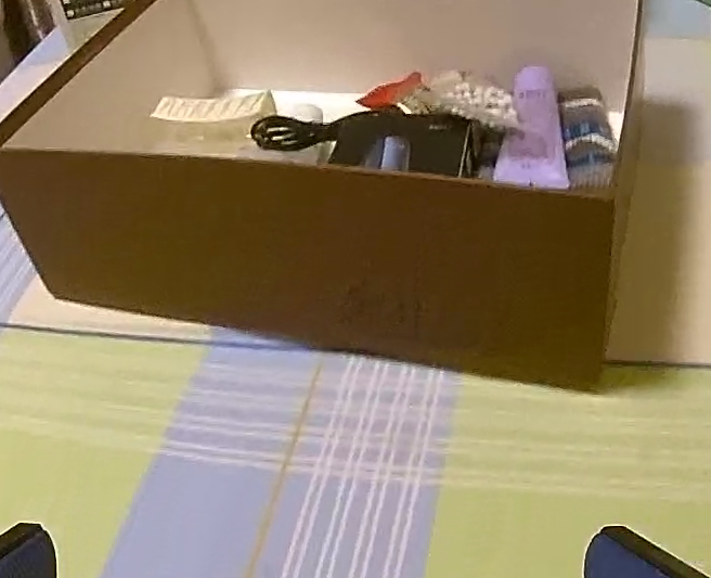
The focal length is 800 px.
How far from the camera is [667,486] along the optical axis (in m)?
0.335

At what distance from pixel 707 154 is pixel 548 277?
0.232m

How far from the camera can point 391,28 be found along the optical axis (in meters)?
0.550

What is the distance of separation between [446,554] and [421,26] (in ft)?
1.187

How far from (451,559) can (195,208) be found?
20.1cm

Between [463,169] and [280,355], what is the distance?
0.146 metres

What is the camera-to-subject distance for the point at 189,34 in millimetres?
595

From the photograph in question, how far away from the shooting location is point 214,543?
1.154ft

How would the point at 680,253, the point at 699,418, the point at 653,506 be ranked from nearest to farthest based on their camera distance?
the point at 653,506, the point at 699,418, the point at 680,253

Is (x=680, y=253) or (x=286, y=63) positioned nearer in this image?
(x=680, y=253)

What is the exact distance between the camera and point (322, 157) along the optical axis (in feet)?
1.718

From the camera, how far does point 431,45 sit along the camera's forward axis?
0.548 metres

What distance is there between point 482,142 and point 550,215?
0.188m

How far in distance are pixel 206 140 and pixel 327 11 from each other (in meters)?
0.128

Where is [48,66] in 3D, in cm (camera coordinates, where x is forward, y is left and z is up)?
(75.2, 30.6, 22.7)

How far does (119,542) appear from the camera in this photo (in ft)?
1.173

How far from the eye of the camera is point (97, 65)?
0.501 m

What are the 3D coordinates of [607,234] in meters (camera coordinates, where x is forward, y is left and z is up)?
(0.309, -0.100, 0.022)

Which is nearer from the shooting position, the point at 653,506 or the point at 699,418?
the point at 653,506

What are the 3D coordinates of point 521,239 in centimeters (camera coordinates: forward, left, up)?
(32.6, -6.8, 2.1)

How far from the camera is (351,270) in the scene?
1.237 ft

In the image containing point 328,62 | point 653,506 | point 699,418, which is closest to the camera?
point 653,506

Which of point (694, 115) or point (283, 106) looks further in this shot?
point (283, 106)
